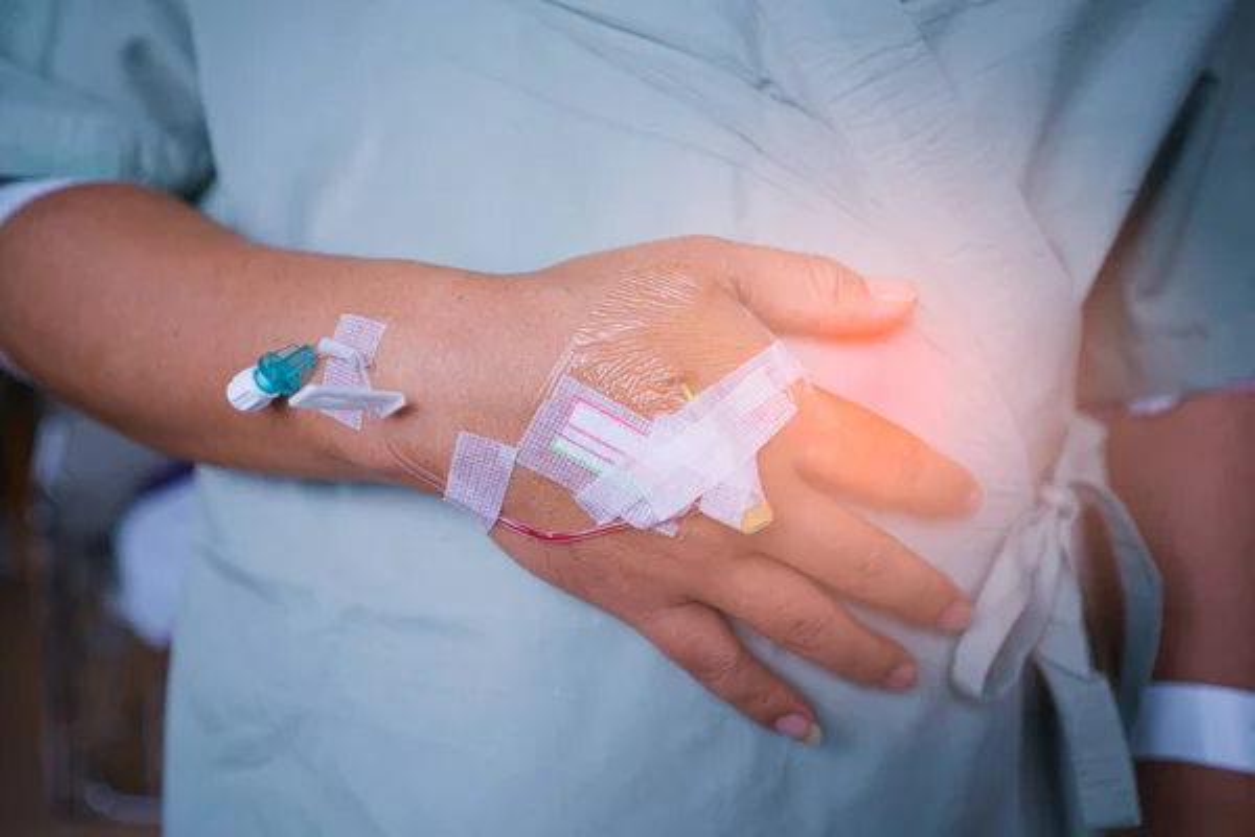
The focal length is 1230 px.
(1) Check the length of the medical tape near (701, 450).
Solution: 0.078 meters
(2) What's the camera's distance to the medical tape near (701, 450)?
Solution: 0.379 meters
